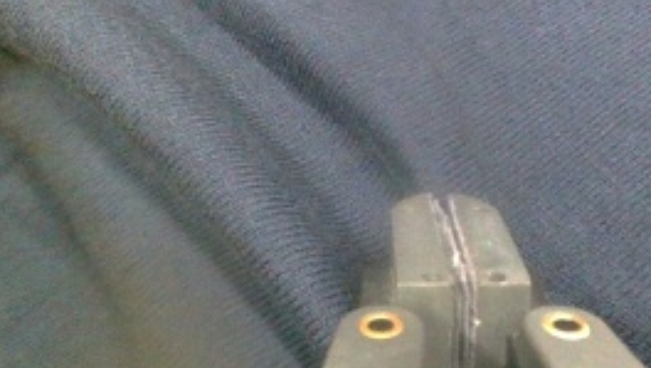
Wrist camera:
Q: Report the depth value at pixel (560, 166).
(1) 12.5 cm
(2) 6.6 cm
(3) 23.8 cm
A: 1
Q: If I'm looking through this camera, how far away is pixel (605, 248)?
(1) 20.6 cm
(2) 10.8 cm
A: 2
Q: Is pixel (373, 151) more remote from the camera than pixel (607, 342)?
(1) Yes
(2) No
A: 1
